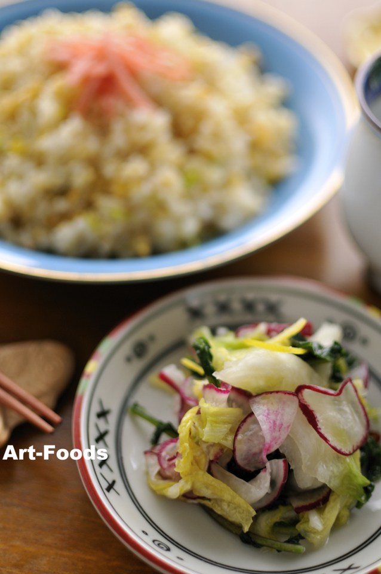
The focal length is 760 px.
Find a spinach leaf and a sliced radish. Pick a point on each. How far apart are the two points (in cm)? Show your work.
Spinach leaf: at (326, 356), depth ≈ 30.9 cm
Sliced radish: at (335, 415), depth ≈ 29.4 cm
Offset in the image plane ≈ 2.2 cm
Depth offset = 30.9 − 29.4 = 1.5 cm
Distance = √(offset in the image plane² + depth offset²) = √(2.2² + 1.5²) = 2.7 cm
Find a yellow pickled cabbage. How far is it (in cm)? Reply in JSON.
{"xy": [204, 480], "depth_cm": 29.0}
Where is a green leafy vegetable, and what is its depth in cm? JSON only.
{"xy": [255, 537], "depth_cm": 29.0}
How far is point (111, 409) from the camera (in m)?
0.321
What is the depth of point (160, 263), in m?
0.362
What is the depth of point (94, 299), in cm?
39.8
